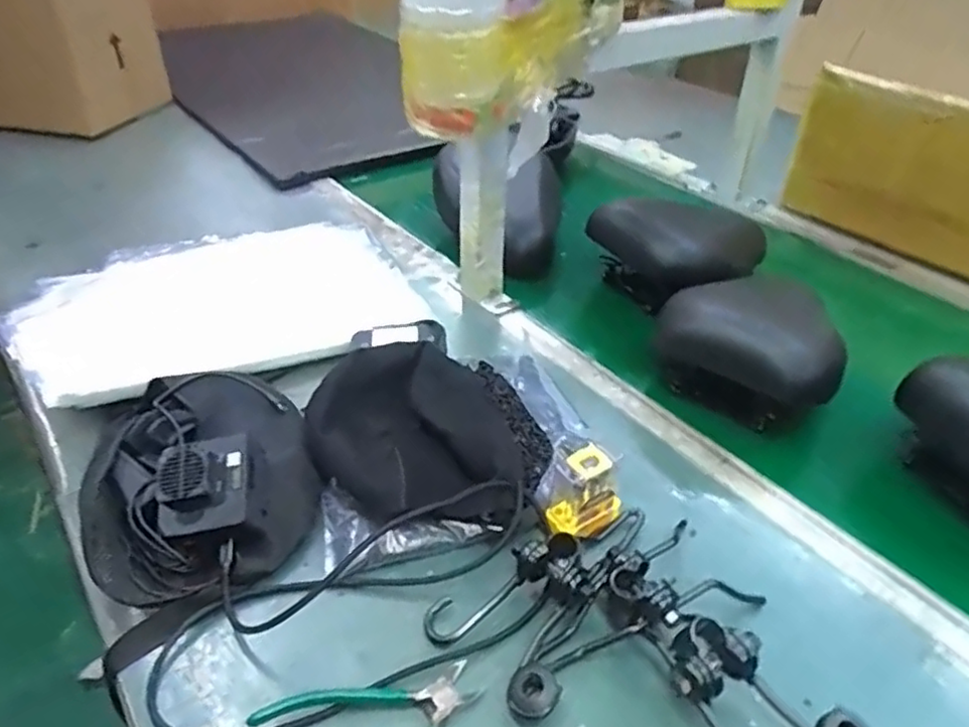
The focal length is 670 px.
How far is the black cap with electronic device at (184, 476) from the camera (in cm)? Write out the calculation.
Edge pixels: (79, 489), (321, 489)
Physical size ~ 21.3 cm
Apparent size = 321 - 79 = 242 px
Distance = focal length * physical size / apparent size = 670 * 21.3 / 242 = 59.0 cm
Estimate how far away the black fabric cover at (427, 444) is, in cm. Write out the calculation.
Edge pixels: (305, 438), (515, 439)
Physical size ~ 19.3 cm
Apparent size = sqrt((515 - 305)**2 + (439 - 438)**2) = 210 px
Distance = focal length * physical size / apparent size = 670 * 19.3 / 210 = 61.6 cm
